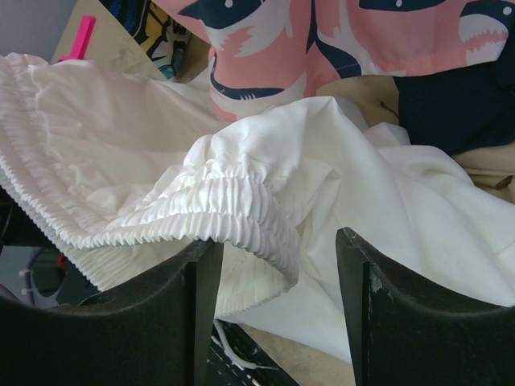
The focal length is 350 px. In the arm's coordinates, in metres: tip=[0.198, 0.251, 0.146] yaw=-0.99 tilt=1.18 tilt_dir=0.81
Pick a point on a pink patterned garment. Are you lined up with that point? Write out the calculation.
Pink patterned garment: at (327, 43)
Where the gripper would land if it went straight down: (279, 234)
Gap right in the image: about -0.003 m
Gap up in the image: about 0.141 m
Image right, in the arm's axes = (cos(yaw), sin(yaw)) = (cos(-0.99), sin(-0.99)) = (0.549, -0.836)
Image up, in the arm's axes = (-sin(yaw), cos(yaw)) = (0.836, 0.549)
Move = gap right * image right + gap up * image up = -0.003 * (0.549, -0.836) + 0.141 * (0.836, 0.549) = (0.116, 0.080) m
New position = tip + move = (0.198, 0.251) + (0.116, 0.080) = (0.314, 0.331) m
Length of the move = sqrt(0.116^2 + 0.080^2) = 0.141 m
Lined up (within 0.02 m)? 0.141 >= 0.02, so no
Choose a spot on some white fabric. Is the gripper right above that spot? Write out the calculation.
White fabric: at (114, 157)
Where the gripper would land if it went straight down: (279, 234)
Gap right in the image: about -0.102 m
Gap up in the image: about 0.049 m
Image right, in the arm's axes = (cos(yaw), sin(yaw)) = (cos(-0.99), sin(-0.99)) = (0.549, -0.836)
Image up, in the arm's axes = (-sin(yaw), cos(yaw)) = (0.836, 0.549)
Move = gap right * image right + gap up * image up = -0.102 * (0.549, -0.836) + 0.049 * (0.836, 0.549) = (-0.015, 0.112) m
New position = tip + move = (0.198, 0.251) + (-0.015, 0.112) = (0.183, 0.363) m
Length of the move = sqrt((-0.015)^2 + 0.112^2) = 0.113 m
Lined up (within 0.02 m)? 0.113 >= 0.02, so no
